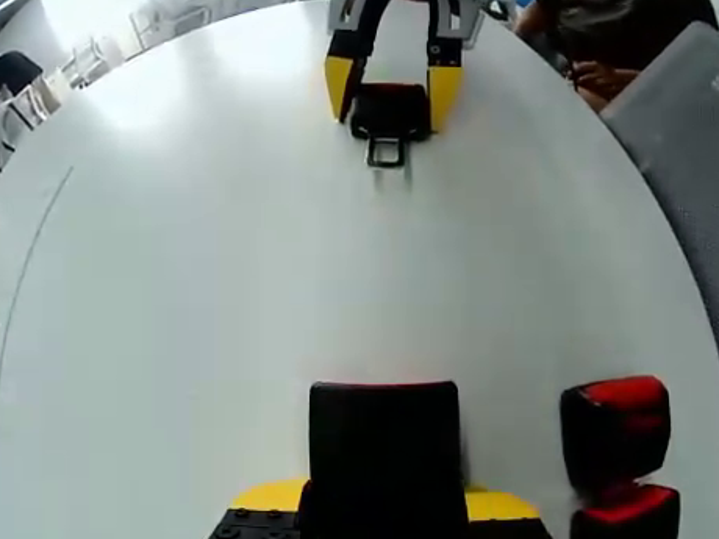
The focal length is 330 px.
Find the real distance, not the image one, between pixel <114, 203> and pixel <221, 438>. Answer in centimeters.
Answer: It's about 21 cm.
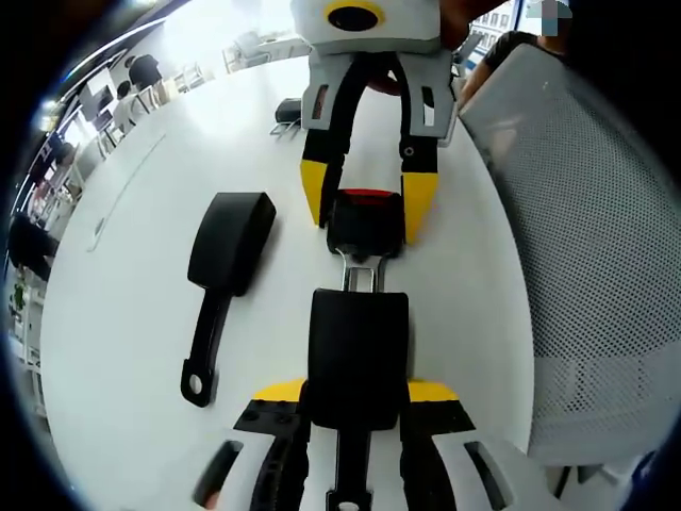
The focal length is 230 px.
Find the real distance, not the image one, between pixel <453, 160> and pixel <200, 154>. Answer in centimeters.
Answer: It's about 31 cm.
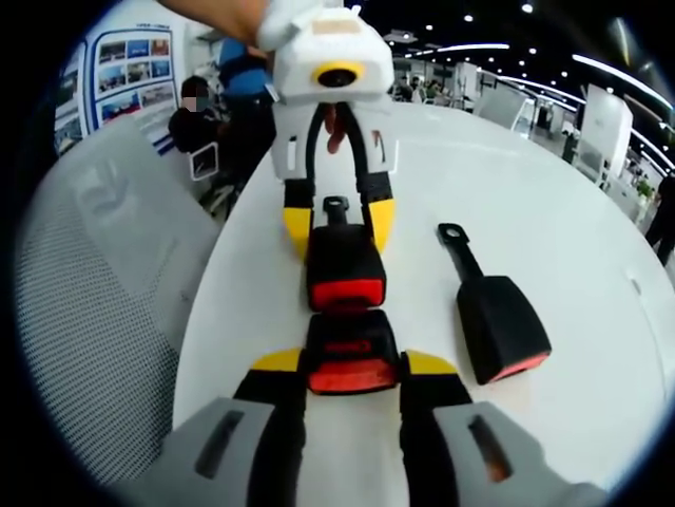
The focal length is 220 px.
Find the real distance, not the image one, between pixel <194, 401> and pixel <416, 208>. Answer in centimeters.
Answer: It's about 28 cm.
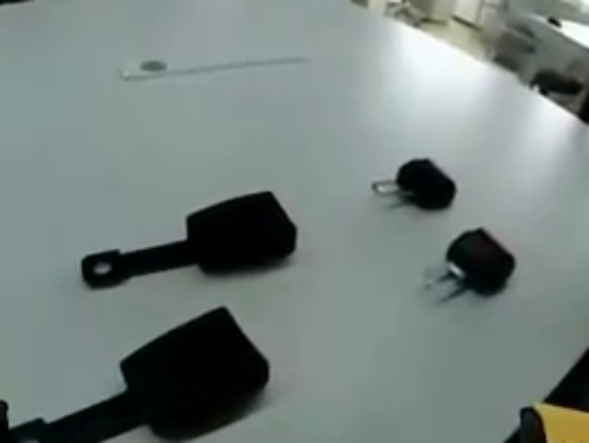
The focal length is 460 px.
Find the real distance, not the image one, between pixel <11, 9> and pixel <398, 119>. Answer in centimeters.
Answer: It's about 88 cm.
